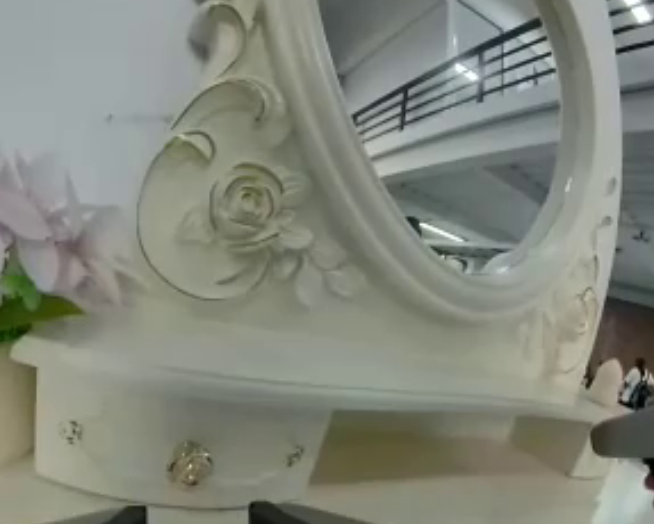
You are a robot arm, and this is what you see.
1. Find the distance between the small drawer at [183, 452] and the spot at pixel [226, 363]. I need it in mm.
roughly 52 mm
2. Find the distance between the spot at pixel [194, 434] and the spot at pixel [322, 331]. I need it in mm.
roughly 177 mm
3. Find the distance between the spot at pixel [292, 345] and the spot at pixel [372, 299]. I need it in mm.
roughly 101 mm
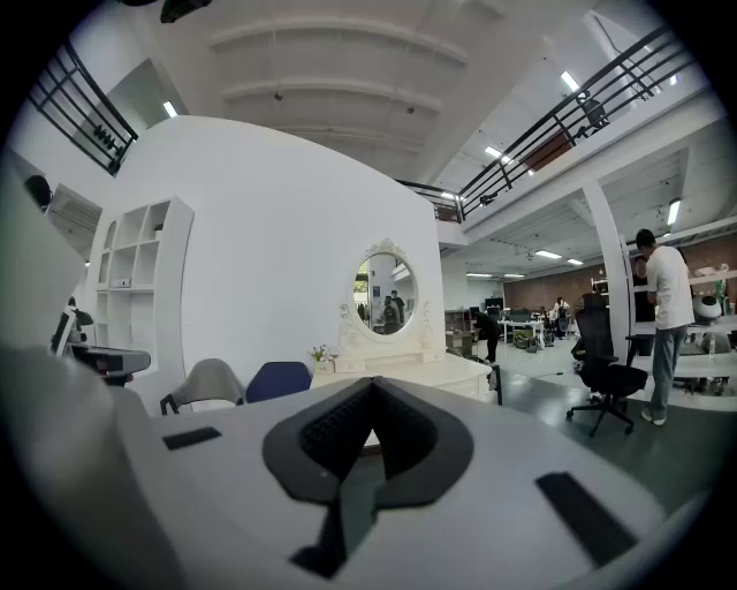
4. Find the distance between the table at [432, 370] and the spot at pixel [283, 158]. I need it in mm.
roughly 1855 mm
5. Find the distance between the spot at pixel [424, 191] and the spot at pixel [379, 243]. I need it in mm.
roughly 3278 mm
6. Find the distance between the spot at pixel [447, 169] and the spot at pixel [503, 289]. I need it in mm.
roughly 4323 mm
